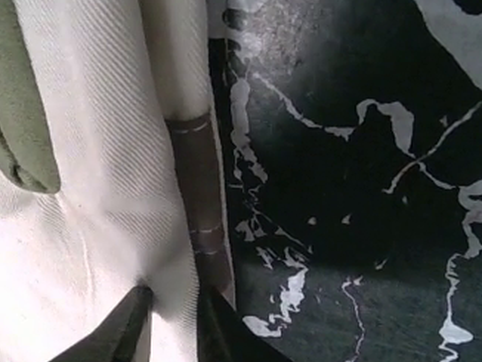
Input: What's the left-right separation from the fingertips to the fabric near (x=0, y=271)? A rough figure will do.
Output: left 2 inches
